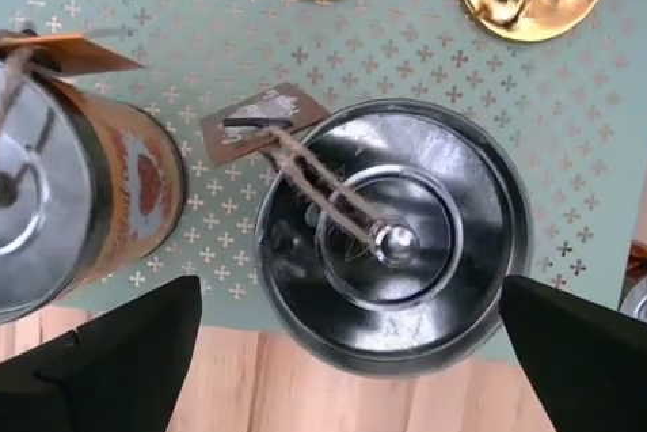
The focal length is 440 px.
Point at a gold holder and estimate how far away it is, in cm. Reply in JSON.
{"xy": [526, 7], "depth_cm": 18.7}
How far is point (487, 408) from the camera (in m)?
0.378
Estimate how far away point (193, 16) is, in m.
0.192
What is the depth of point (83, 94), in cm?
12.8
